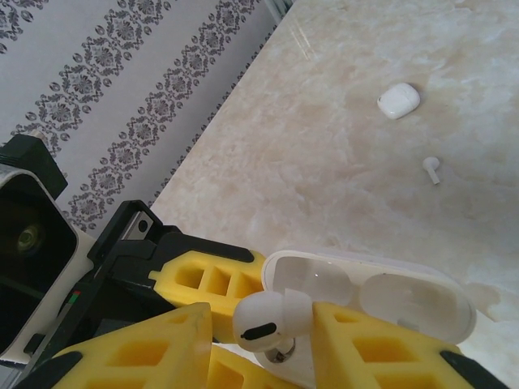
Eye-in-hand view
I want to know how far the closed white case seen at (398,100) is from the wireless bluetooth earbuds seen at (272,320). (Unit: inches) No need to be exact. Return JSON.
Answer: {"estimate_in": 15}
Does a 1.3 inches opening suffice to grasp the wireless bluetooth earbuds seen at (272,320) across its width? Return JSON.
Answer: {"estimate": true}
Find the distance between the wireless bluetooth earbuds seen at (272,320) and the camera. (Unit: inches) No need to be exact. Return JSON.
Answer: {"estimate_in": 3}
